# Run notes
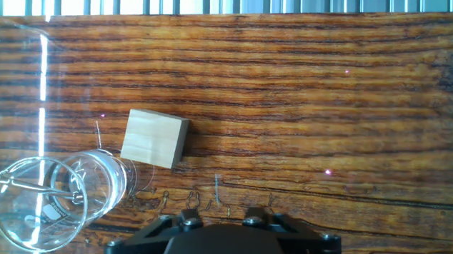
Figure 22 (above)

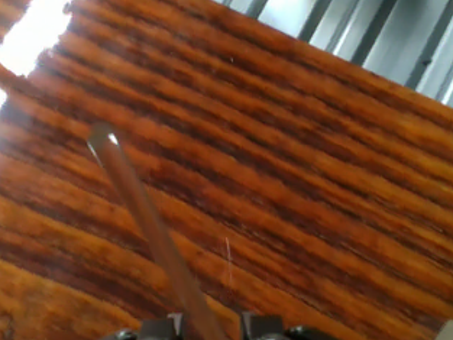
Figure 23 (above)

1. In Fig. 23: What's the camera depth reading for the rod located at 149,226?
16.6 in.
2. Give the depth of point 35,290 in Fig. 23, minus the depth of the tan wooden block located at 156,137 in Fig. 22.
2.3 in.
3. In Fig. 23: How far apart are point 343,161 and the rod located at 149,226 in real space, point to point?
5.2 in.
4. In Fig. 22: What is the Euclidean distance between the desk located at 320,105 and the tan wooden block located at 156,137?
8.2 in.
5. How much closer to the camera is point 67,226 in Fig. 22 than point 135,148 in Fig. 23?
2.4 in.
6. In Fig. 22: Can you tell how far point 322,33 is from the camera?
16.2 in.
